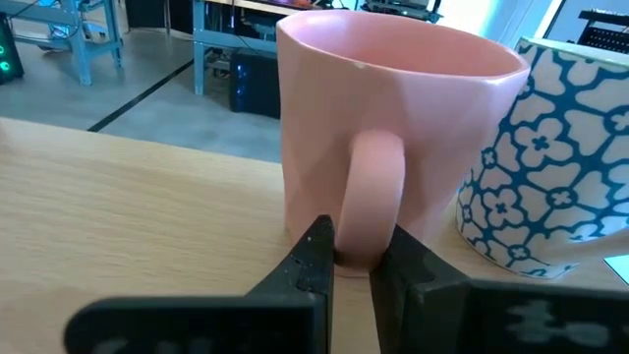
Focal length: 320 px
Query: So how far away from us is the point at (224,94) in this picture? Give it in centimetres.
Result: 275.3 centimetres
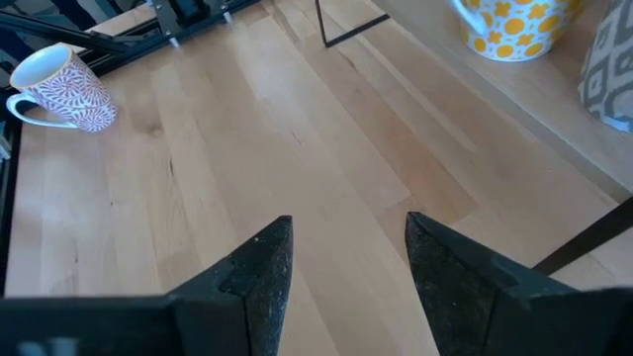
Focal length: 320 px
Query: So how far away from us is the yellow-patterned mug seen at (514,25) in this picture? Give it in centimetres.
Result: 19.1 centimetres
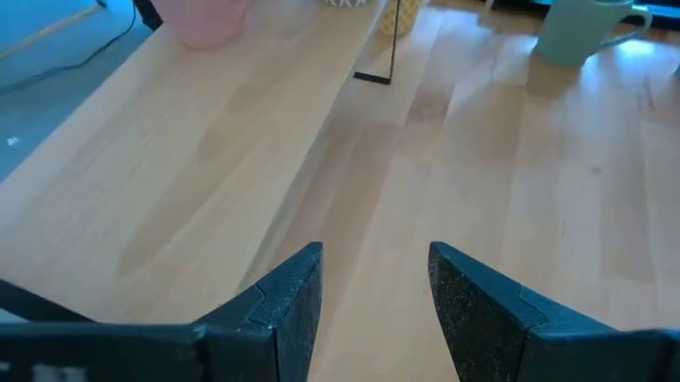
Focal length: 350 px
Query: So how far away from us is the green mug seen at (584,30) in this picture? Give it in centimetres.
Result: 44.6 centimetres
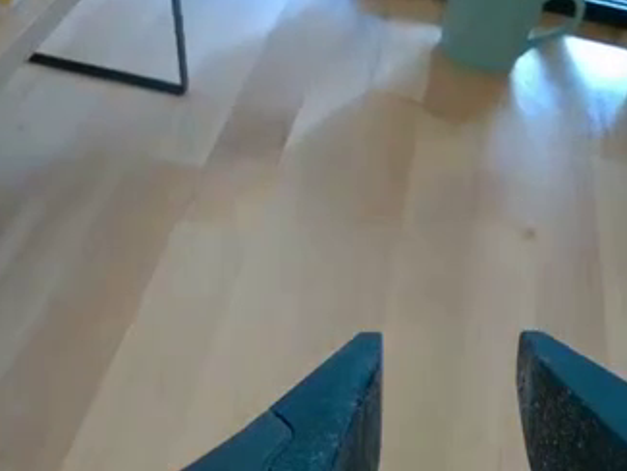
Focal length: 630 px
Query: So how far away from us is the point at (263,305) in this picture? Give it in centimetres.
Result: 37.9 centimetres
